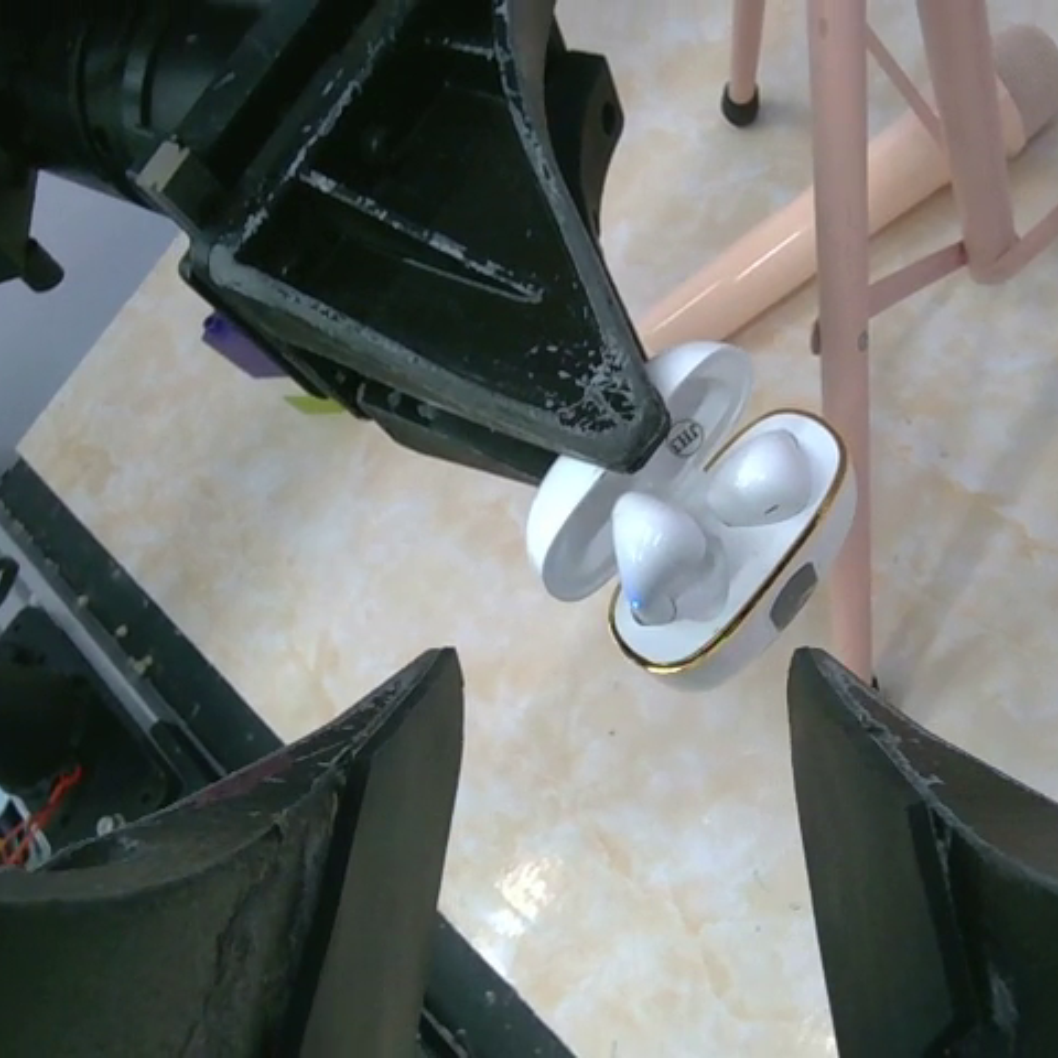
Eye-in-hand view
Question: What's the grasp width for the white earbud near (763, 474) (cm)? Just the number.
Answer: 1.8

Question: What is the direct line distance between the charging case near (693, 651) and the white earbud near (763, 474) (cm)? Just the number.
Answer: 3.2

